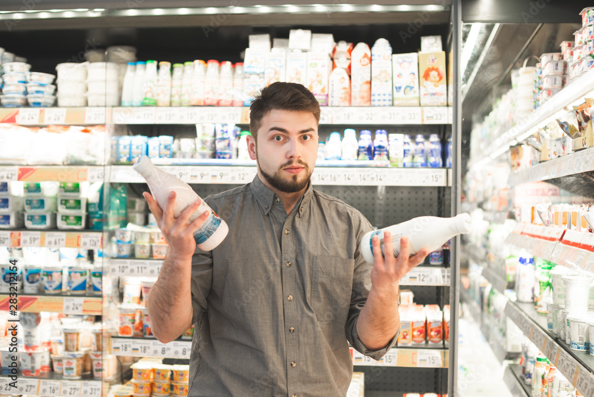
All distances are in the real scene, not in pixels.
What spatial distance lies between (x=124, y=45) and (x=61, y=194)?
105 cm

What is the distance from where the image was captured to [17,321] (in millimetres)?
2732

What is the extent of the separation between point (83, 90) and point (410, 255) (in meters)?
2.38

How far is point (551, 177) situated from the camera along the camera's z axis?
6.14ft

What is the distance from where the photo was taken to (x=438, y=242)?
44.4 inches

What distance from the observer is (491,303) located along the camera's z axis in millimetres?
3381

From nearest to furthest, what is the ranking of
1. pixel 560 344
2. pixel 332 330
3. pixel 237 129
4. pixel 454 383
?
pixel 332 330 → pixel 560 344 → pixel 454 383 → pixel 237 129

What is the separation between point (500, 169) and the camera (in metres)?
3.34

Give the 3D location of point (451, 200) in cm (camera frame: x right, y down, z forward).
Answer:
(79, 1, 225)

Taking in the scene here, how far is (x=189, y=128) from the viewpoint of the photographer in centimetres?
305

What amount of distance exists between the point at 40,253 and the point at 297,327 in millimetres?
2222

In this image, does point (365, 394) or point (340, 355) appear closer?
point (340, 355)

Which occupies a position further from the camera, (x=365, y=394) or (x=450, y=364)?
(x=365, y=394)

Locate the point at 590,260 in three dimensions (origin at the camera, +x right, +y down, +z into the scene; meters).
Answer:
(0.99, 0.21, 1.49)

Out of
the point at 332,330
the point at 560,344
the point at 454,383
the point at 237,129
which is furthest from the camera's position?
the point at 237,129

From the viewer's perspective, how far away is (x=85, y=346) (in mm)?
2686

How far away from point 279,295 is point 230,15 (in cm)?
176

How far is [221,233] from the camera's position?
3.98ft

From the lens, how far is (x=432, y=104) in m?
2.42

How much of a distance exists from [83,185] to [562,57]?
9.03 ft

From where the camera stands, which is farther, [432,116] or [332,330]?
[432,116]

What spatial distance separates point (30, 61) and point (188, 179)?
1.73 m

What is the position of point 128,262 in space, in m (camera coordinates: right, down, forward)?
(-0.98, 0.37, 2.54)
